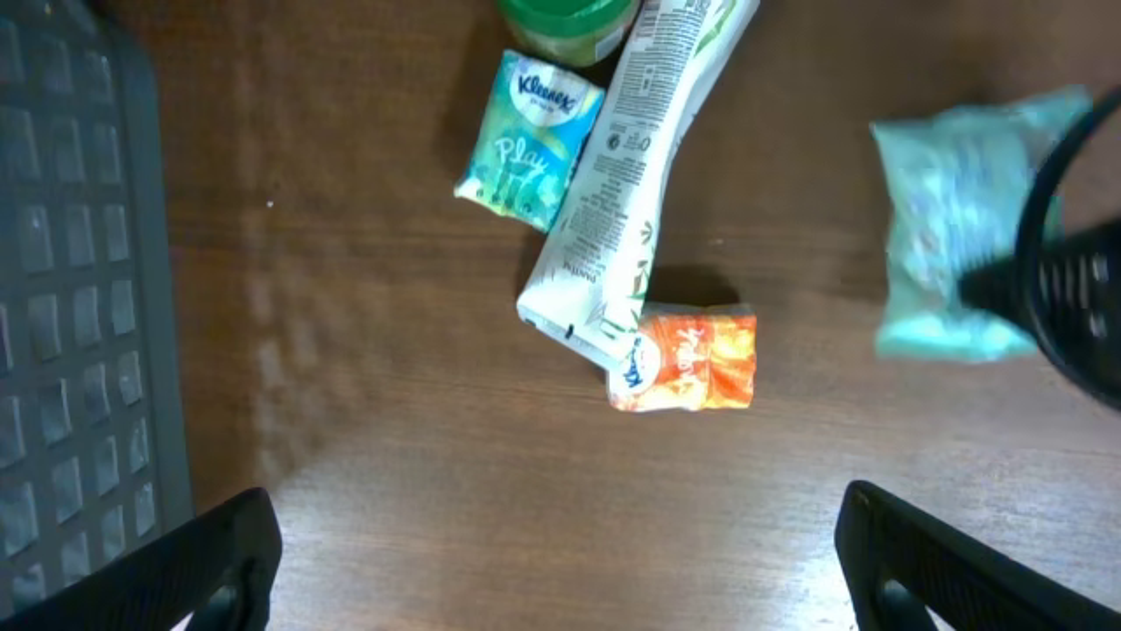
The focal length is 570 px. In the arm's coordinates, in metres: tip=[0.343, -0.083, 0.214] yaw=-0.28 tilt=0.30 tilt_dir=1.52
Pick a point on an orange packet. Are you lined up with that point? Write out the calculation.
Orange packet: pixel (689, 361)
Going straight down, the gripper lands at: (586, 324)
Gap right in the image ≈ 0.052 m
Gap up in the image ≈ -0.019 m
Image right, in the arm's axes = (cos(yaw), sin(yaw)) = (cos(-0.28), sin(-0.28)) = (0.961, -0.276)
Image up, in the arm's axes = (-sin(yaw), cos(yaw)) = (0.276, 0.961)
Move = gap right * image right + gap up * image up = 0.052 * (0.961, -0.276) + (-0.019) * (0.276, 0.961) = (0.045, -0.033) m
Target = tip + move = (0.343, -0.083) + (0.045, -0.033) = (0.388, -0.116) m
Length of the move = sqrt(0.045^2 + (-0.033)^2) = 0.056 m
Lined up (within 0.02 m)? 0.056 >= 0.02, so no
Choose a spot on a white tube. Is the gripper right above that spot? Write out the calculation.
White tube: pixel (624, 193)
Going straight down, the gripper lands at: (586, 324)
Gap right in the image ≈ 0.016 m
Gap up in the image ≈ 0.063 m
Image right, in the arm's axes = (cos(yaw), sin(yaw)) = (cos(-0.28), sin(-0.28)) = (0.961, -0.276)
Image up, in the arm's axes = (-sin(yaw), cos(yaw)) = (0.276, 0.961)
Move = gap right * image right + gap up * image up = 0.016 * (0.961, -0.276) + 0.063 * (0.276, 0.961) = (0.033, 0.056) m
Target = tip + move = (0.343, -0.083) + (0.033, 0.056) = (0.376, -0.027) m
Length of the move = sqrt(0.033^2 + 0.056^2) = 0.065 m
Lined up (within 0.02 m)? 0.065 >= 0.02, so no
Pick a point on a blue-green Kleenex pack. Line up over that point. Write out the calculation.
Blue-green Kleenex pack: pixel (531, 135)
Going straight down, the gripper lands at: (586, 324)
Gap right in the image ≈ -0.028 m
Gap up in the image ≈ 0.090 m
Image right, in the arm's axes = (cos(yaw), sin(yaw)) = (cos(-0.28), sin(-0.28)) = (0.961, -0.276)
Image up, in the arm's axes = (-sin(yaw), cos(yaw)) = (0.276, 0.961)
Move = gap right * image right + gap up * image up = -0.028 * (0.961, -0.276) + 0.090 * (0.276, 0.961) = (-0.002, 0.094) m
Target = tip + move = (0.343, -0.083) + (-0.002, 0.094) = (0.341, 0.011) m
Length of the move = sqrt((-0.002)^2 + 0.094^2) = 0.094 m
Lined up before moving (within 0.02 m)? 0.094 >= 0.02, so no
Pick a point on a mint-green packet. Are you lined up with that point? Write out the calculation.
Mint-green packet: pixel (957, 228)
Going straight down, the gripper lands at: (586, 324)
Gap right in the image ≈ 0.166 m
Gap up in the image ≈ 0.050 m
Image right, in the arm's axes = (cos(yaw), sin(yaw)) = (cos(-0.28), sin(-0.28)) = (0.961, -0.276)
Image up, in the arm's axes = (-sin(yaw), cos(yaw)) = (0.276, 0.961)
Move = gap right * image right + gap up * image up = 0.166 * (0.961, -0.276) + 0.050 * (0.276, 0.961) = (0.173, 0.002) m
Target = tip + move = (0.343, -0.083) + (0.173, 0.002) = (0.516, -0.081) m
Length of the move = sqrt(0.173^2 + 0.002^2) = 0.173 m
Lined up (within 0.02 m)? 0.173 >= 0.02, so no
